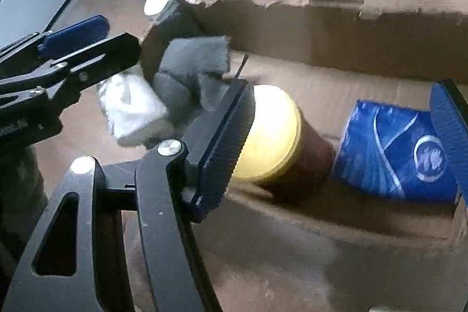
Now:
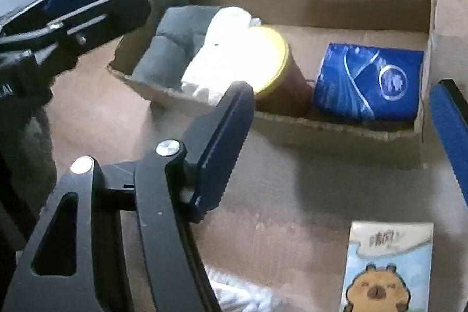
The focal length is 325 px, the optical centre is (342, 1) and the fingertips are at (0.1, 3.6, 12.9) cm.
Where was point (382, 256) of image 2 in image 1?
out of view
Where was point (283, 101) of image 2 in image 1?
[298, 179]
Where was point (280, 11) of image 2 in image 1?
[299, 50]
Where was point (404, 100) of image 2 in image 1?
[442, 182]
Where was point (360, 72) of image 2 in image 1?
[392, 142]
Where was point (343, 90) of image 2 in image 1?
[371, 164]
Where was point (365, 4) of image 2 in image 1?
[402, 53]
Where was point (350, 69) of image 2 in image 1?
[380, 138]
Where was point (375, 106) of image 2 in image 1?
[407, 186]
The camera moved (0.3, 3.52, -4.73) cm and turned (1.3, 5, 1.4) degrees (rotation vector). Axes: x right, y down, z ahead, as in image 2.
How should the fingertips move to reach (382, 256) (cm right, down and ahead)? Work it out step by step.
Same point in image 1: out of view, so can't triangulate
Depth by eye ≈ 13.0 cm
Right of the camera ≈ 2.1 cm
Down from the camera ≈ 13.3 cm
From the fingertips = (right, down, depth) − fingertips = (2.1, 13.3, 13.0) − (0.1, 3.6, 12.9) = (2.0, 9.7, 0.1) cm
If I closed now, would that point be between the fingertips? no
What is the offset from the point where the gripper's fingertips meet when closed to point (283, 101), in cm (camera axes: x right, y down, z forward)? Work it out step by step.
Same point in image 1: (298, 179)
Lens distortion: too large to triangulate
Depth by eye ≈ 19.8 cm
Right of the camera ≈ -3.7 cm
Down from the camera ≈ 6.4 cm
From the fingertips = (right, down, depth) − fingertips = (-3.7, 6.4, 19.8) − (0.1, 3.6, 12.9) = (-3.8, 2.8, 6.9) cm
If I closed now, would that point be between the fingertips? no
